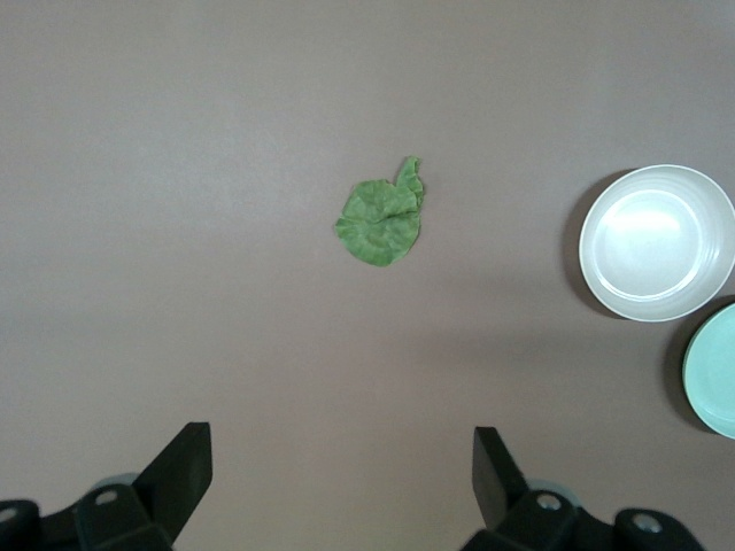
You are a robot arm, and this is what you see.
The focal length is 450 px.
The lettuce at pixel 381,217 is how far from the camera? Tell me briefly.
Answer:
Its depth is about 57.5 centimeters.
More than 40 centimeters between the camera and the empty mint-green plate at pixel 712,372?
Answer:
yes
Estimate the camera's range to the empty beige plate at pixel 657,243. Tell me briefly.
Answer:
It's about 57.2 centimeters away.
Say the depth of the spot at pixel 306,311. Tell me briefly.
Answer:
About 59.9 centimeters.
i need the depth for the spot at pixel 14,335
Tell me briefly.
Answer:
61.1 centimeters from the camera.
